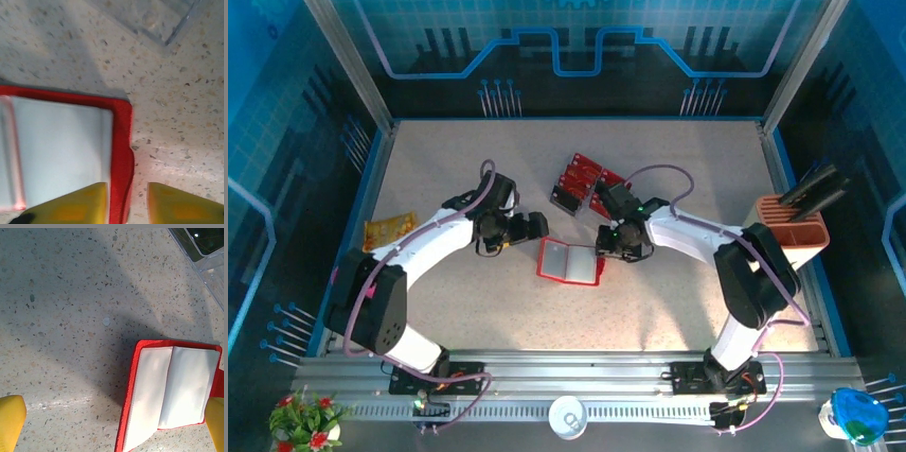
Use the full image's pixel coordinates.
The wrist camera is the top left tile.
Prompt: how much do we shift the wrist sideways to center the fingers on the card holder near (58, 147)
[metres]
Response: left 0.047 metres

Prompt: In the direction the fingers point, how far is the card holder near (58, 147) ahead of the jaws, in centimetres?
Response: 4.5 centimetres

